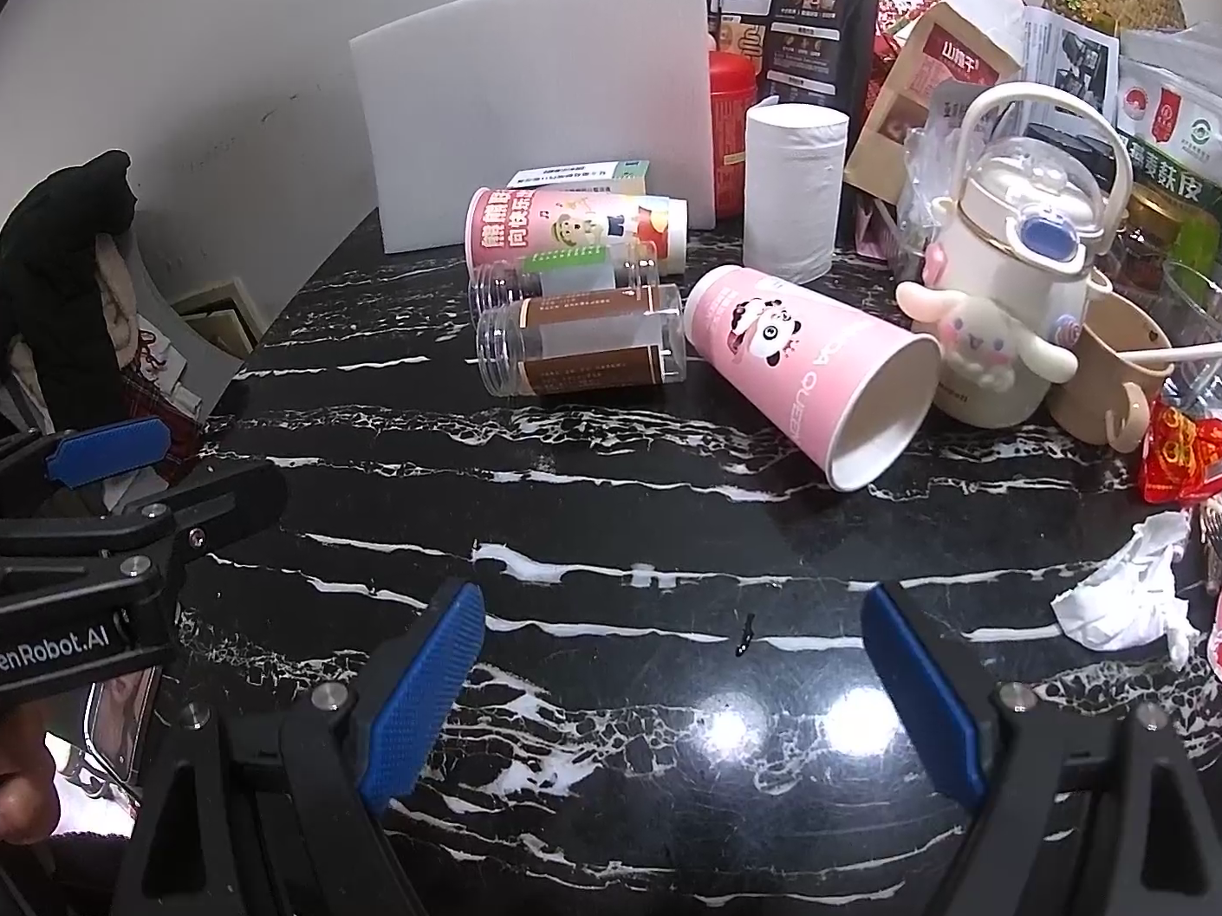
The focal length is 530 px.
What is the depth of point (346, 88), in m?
0.528
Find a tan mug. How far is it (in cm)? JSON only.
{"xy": [1106, 402], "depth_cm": 24.7}
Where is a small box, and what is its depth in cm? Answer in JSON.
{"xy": [600, 175], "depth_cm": 40.1}
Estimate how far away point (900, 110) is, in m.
0.339
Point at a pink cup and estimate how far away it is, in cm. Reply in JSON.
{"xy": [841, 379], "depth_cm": 22.5}
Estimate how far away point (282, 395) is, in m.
0.363
